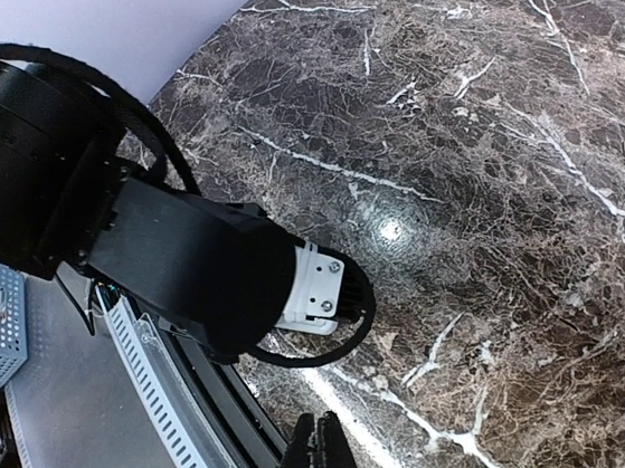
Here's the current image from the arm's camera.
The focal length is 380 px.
* **the spot at pixel (558, 293) observed depth:** 0.246 metres.
* **the spot at pixel (540, 7) camera distance:** 0.338 metres.
* **the spot at pixel (437, 74) distance from viewpoint:** 0.367 metres.
